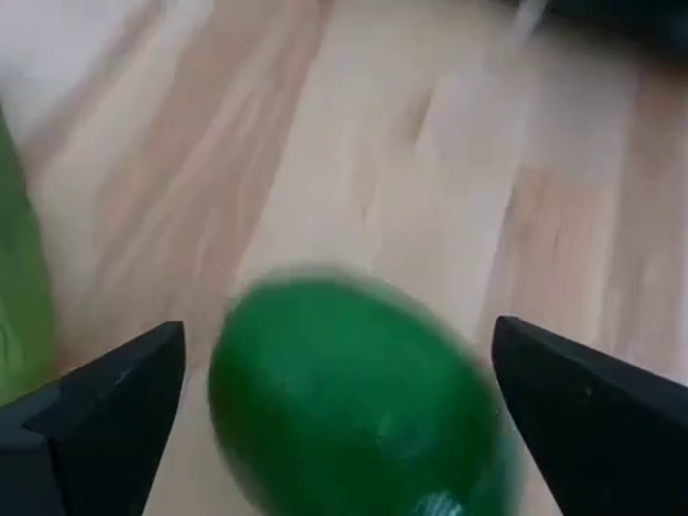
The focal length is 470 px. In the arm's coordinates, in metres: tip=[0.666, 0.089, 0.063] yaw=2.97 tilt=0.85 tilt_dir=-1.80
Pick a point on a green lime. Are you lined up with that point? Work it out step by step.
Green lime: at (353, 394)
Spot straight below the gripper: (337, 338)
Error right in the picture ~ 0.002 m
Error up in the picture ~ -0.014 m
Picture right, in the arm's axes = (cos(yaw), sin(yaw)) = (cos(2.97), sin(2.97)) = (-0.985, 0.171)
Picture up, in the arm's axes = (-sin(yaw), cos(yaw)) = (-0.171, -0.985)
Move = error right * picture right + error up * picture up = 0.002 * (-0.985, 0.171) + (-0.014) * (-0.171, -0.985) = (0.000, 0.014) m
Goal = tip + move = (0.666, 0.089) + (0.000, 0.014) = (0.666, 0.103) m
Distance to move = sqrt(0.000**2 + 0.014**2) = 0.014 m
Lined up (within 0.02 m)? 0.014 < 0.02, so yes
